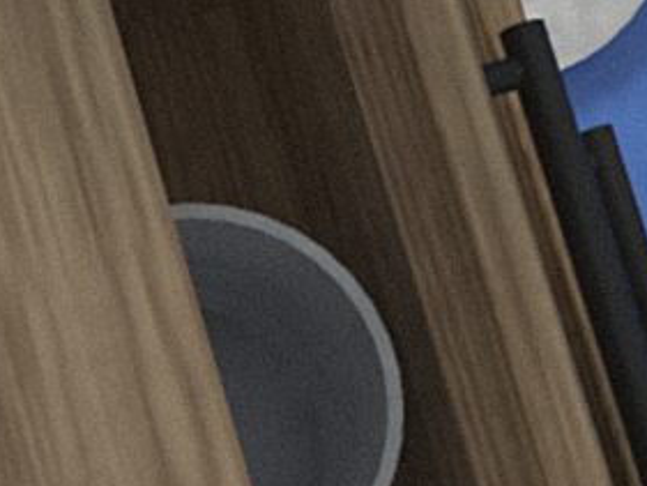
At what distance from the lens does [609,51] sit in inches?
36.18

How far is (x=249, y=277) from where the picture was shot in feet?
1.58

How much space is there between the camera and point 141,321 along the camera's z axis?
382 millimetres

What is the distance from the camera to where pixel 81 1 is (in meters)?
0.39

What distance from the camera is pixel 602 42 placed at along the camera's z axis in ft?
2.95
